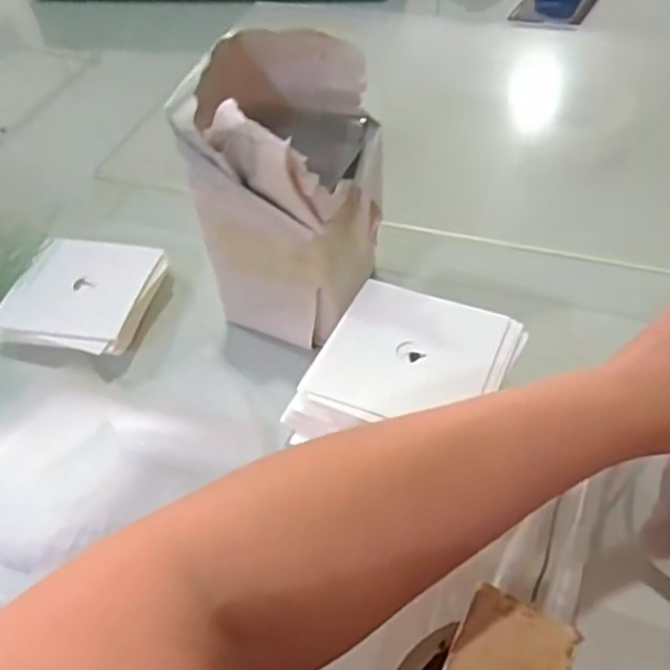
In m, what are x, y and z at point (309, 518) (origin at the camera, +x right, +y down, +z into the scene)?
(-0.009, 0.065, 0.229)

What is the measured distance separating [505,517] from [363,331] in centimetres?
16.2

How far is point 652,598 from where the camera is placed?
351 mm

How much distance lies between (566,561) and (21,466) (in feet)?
1.08

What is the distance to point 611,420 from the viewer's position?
11.14 inches

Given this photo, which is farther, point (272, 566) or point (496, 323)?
point (496, 323)

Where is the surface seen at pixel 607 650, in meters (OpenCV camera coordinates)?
(0.143, 0.166, 0.338)

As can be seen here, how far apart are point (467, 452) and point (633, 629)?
6.67 inches

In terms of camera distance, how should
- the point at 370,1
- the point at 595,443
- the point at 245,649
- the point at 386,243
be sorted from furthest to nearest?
1. the point at 370,1
2. the point at 386,243
3. the point at 595,443
4. the point at 245,649

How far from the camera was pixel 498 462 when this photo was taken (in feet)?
0.88

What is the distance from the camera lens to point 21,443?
42.4 centimetres

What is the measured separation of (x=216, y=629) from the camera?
8.07 inches

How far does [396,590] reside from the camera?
253 mm

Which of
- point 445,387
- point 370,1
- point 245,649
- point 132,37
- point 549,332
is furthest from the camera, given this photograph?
point 132,37

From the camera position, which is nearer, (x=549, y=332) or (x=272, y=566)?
(x=272, y=566)

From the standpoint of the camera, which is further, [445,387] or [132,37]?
[132,37]

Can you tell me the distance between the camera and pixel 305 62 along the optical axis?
16.08 inches

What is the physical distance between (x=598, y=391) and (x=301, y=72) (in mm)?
271

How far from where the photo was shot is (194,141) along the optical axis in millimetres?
356

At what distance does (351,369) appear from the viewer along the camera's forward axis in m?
0.39

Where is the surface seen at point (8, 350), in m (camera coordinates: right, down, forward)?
(-0.256, 0.012, 0.505)

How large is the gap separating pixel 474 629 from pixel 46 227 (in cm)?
43.5

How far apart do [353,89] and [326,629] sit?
0.31 meters
